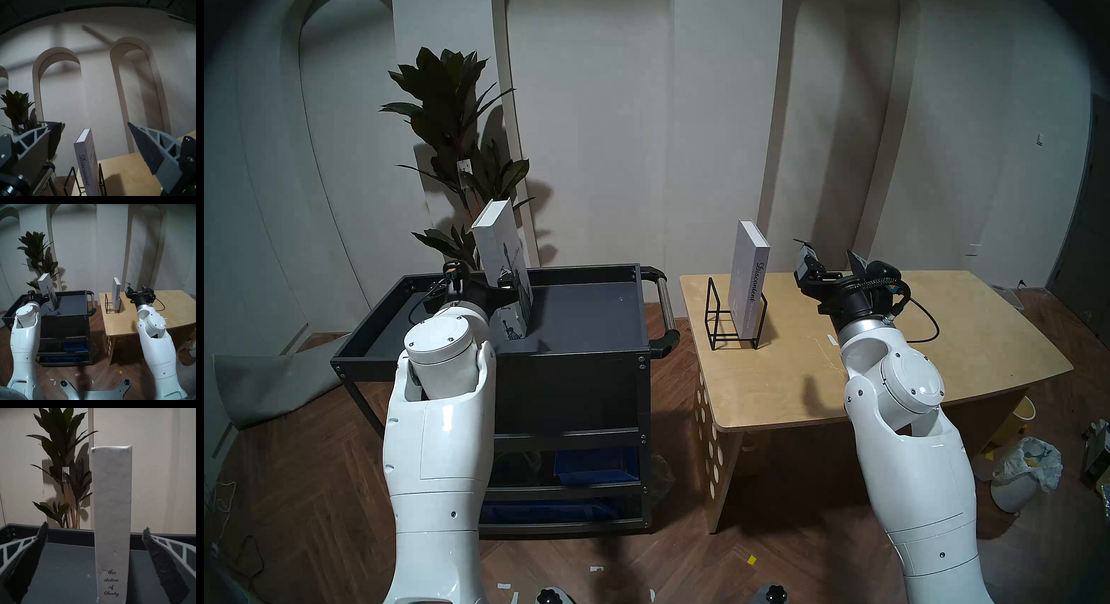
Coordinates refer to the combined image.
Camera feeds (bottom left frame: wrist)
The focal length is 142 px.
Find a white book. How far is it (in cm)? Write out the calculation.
Location: (113, 534)
Edges: (94, 536), (130, 536)
Size in the image = 130 - 94 = 36 px
Physical size ≈ 3.9 cm
Depth = focal length · physical size / size in the image = 142 · 3.9 / 36 = 15.4 cm
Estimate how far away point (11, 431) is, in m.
1.56
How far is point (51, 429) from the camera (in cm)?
99.3
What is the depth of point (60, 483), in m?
1.28
